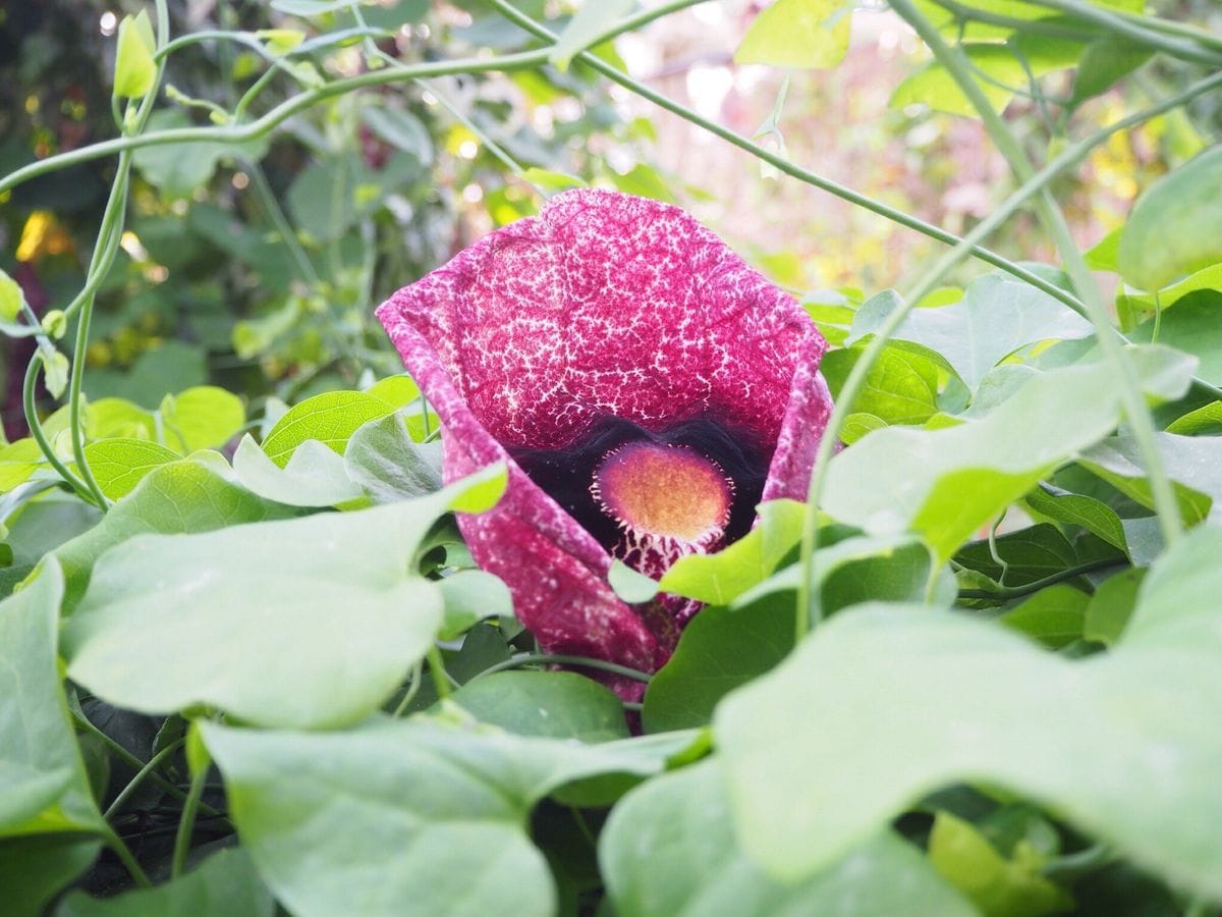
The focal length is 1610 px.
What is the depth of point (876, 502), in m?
0.348
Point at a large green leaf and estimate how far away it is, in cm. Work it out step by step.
Pixel: (262, 615)
Edges: (67, 652), (434, 586)
Span in the image = sqrt((434 - 67)^2 + (652 - 586)^2) = 373 px
Actual span: about 7.7 cm
Distance = focal length * actual span / span in the image = 1610 * 7.7 / 373 = 33.2 cm
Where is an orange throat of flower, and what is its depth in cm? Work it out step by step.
Pixel: (662, 502)
Edges: (595, 470), (725, 532)
Span in the image = sqrt((725 - 595)^2 + (532 - 470)^2) = 144 px
Actual span: about 4.1 cm
Distance = focal length * actual span / span in the image = 1610 * 4.1 / 144 = 45.8 cm
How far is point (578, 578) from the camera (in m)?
0.386
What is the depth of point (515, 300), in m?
0.459
